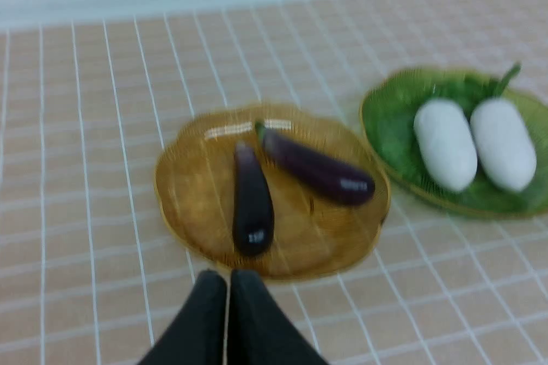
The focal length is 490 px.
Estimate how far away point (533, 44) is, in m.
0.795
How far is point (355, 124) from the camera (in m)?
0.641
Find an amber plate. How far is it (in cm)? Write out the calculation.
Position in the image: (194, 189)
Endpoints: (163, 152), (381, 229)
Size in the image = sqrt((381 - 163)^2 + (229 - 152)^2) = 231 px
Actual size ≈ 24.1 cm
Depth = focal length * actual size / size in the image = 490 * 24.1 / 231 = 51.1 cm
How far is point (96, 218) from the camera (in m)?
0.528
